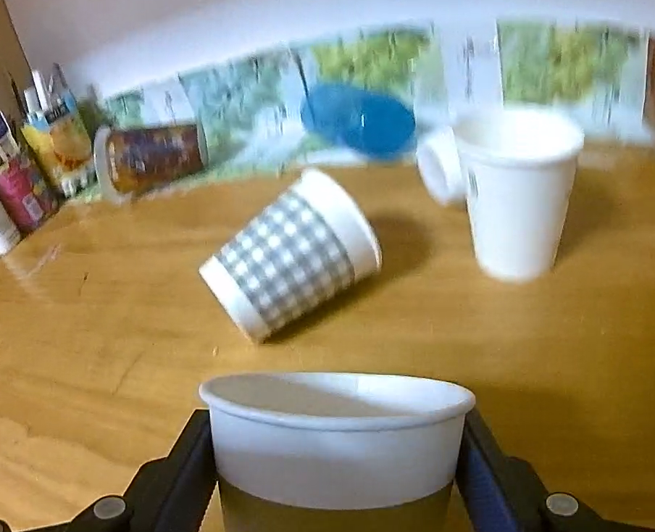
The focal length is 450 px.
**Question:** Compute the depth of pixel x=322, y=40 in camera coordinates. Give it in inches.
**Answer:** Roughly 16.9 in from the viewpoint.

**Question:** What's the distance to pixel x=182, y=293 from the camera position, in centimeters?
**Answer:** About 31.5 cm.

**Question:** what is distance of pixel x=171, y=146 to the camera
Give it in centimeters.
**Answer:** 44.0 cm or so.

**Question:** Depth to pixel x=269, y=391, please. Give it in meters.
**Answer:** It's roughly 0.128 m from the lens.

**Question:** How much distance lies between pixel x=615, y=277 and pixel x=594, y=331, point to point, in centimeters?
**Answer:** Looks like 4.9 cm.

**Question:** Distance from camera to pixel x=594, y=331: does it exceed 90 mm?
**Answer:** yes

